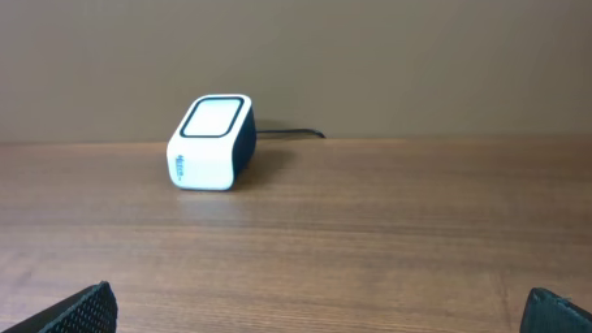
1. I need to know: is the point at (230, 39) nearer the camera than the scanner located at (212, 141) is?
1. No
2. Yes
1
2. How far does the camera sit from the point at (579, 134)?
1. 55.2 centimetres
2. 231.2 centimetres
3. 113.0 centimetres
1
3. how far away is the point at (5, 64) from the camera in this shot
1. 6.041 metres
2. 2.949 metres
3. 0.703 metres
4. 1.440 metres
3
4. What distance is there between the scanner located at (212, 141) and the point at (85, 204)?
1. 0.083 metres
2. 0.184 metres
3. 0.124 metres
2
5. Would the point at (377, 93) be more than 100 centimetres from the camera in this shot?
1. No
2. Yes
1
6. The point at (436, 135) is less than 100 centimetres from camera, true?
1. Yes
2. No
1
